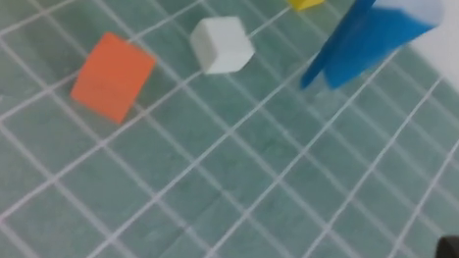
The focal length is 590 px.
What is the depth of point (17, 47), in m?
0.387
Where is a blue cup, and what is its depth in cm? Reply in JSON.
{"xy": [396, 7], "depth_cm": 38.2}
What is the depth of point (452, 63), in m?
0.583
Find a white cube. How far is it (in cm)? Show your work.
Position in the image: (222, 46)
Endpoints: (209, 19), (234, 71)
Span in pixels = sqrt((234 - 209)^2 + (71 - 19)^2) = 58 px
Real span ≈ 4.5 cm
Distance from the camera = focal length * real span / span in pixels = 590 * 4.5 / 58 = 45.8 cm
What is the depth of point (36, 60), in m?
0.389
